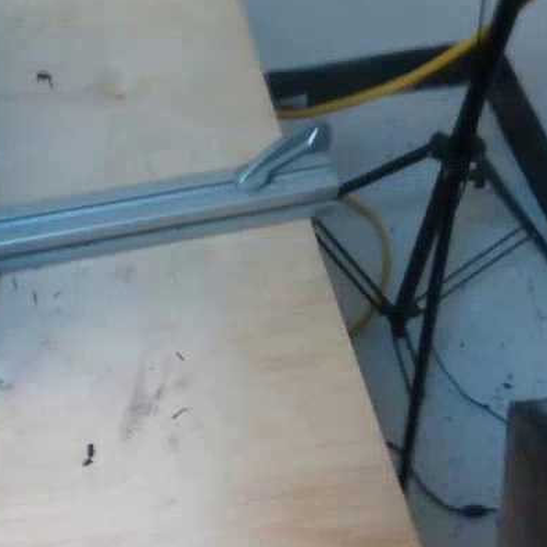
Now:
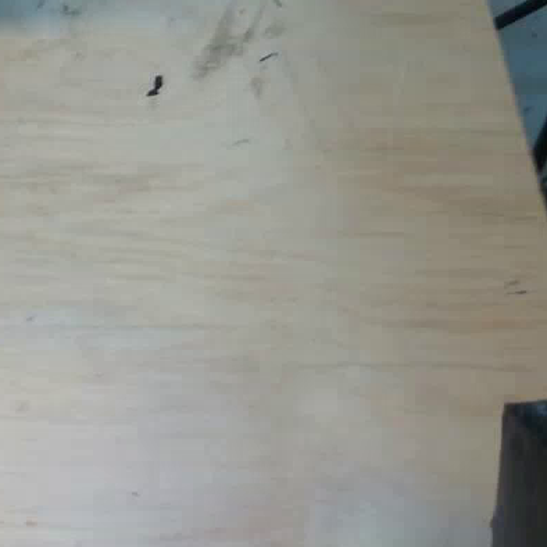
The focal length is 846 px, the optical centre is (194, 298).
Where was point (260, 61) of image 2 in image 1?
[173, 418]
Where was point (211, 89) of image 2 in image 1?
[136, 451]
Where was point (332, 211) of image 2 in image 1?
out of view
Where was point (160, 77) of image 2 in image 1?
[91, 444]
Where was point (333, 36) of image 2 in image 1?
[230, 386]
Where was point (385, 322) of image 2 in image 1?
out of view
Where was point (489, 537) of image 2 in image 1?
out of view
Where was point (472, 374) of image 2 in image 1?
out of view
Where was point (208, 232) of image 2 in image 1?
out of view
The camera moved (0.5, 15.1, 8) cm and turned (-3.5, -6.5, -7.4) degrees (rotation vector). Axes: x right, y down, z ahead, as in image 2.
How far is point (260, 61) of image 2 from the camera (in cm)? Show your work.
Match in image 1: (173, 418)
Lens distortion: small
With the camera's turn undone = (173, 418) rotated by (3.5, 6.5, 7.4) degrees = (257, 369)
Parallax in y = 369 - 61 = 308 px
Pixels from centre = 369 - 298 = 71 px
Depth = (focal length × move down - pixels from centre × move ahead) / parallax = (846 × 15.1 - 71 × 8) / 308 = (12774.6 - 568) / 308 = 12206.6 / 308 = 39.6 cm
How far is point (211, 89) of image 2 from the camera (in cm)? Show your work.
Match in image 1: (136, 451)
Lens distortion: small
With the camera's turn undone = (136, 451) rotated by (3.5, 6.5, 7.4) degrees = (216, 395)
Parallax in y = 395 - 89 = 306 px
Pixels from centre = 395 - 298 = 97 px
Depth = (focal length × move down - pixels from centre × move ahead) / parallax = (846 × 15.1 - 97 × 8) / 306 = (12774.6 - 776) / 306 = 11998.6 / 306 = 39.2 cm
